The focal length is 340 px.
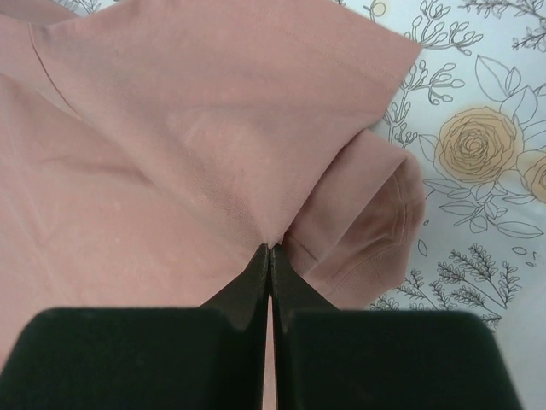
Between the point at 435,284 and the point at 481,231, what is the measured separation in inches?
1.54

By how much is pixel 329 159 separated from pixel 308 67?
57 millimetres

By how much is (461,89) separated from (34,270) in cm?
36.3

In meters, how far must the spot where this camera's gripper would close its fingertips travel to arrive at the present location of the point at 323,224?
0.049

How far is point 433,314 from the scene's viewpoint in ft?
0.110

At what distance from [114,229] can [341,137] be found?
0.189m

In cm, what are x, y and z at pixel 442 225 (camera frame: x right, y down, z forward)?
(9.4, 1.0, 18.6)

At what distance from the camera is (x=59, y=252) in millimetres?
290

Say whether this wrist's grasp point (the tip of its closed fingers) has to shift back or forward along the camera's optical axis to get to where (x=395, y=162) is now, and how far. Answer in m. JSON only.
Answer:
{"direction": "forward", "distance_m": 0.025}

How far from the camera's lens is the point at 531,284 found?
0.575 ft

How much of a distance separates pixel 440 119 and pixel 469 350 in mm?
174

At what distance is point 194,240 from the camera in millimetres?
242

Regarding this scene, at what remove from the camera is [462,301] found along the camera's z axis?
0.188 m

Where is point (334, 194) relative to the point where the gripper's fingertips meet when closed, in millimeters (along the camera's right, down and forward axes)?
(35, -27, 35)

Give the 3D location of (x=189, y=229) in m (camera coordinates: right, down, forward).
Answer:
(-0.060, 0.015, 0.241)

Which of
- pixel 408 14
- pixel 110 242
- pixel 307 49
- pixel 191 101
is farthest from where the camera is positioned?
pixel 110 242

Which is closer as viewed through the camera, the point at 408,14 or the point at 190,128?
the point at 408,14

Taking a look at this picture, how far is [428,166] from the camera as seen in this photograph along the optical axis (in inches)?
7.20

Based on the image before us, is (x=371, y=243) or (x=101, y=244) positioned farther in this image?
(x=101, y=244)

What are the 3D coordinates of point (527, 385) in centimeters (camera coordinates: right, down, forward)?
(14.1, 9.8, 18.4)

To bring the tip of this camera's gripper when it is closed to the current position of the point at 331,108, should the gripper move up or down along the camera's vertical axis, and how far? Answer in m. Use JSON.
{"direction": "up", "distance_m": 0.079}

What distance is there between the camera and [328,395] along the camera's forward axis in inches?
1.14

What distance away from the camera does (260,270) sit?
110mm

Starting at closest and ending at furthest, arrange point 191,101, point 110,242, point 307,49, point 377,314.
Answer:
1. point 377,314
2. point 307,49
3. point 191,101
4. point 110,242

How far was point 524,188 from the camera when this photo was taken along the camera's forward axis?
0.557ft

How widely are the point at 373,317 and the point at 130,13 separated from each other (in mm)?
259

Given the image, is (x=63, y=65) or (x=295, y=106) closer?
(x=295, y=106)
